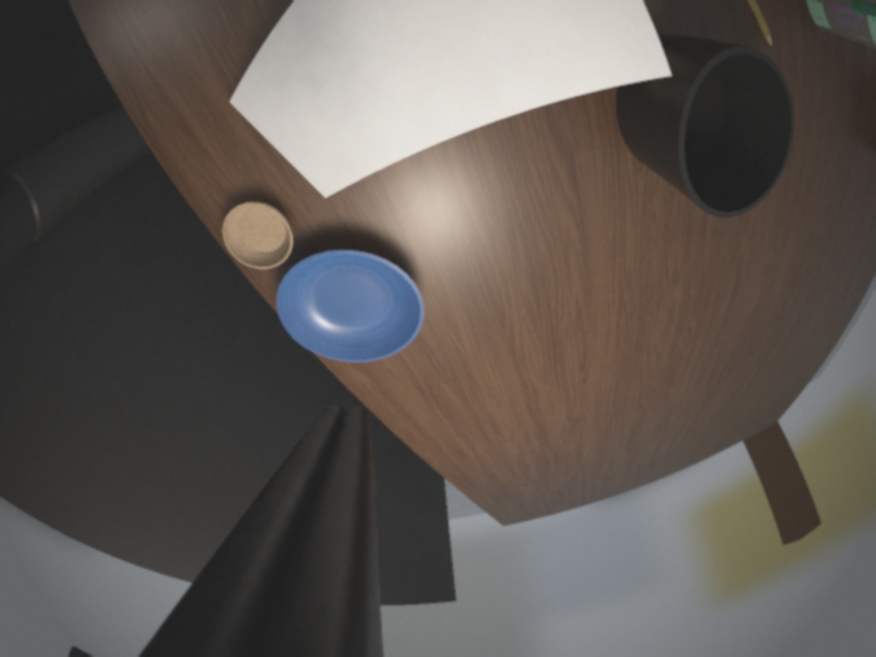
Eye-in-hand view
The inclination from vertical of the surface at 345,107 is 55 degrees.
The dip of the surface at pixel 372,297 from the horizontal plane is 0 degrees.
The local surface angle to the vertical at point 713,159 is 1 degree.
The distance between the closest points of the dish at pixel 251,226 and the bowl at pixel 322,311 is 10 mm.
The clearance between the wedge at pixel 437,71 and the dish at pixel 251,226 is 30 mm.
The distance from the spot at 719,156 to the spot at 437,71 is 243 mm.
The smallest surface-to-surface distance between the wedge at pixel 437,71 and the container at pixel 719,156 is 55 mm.
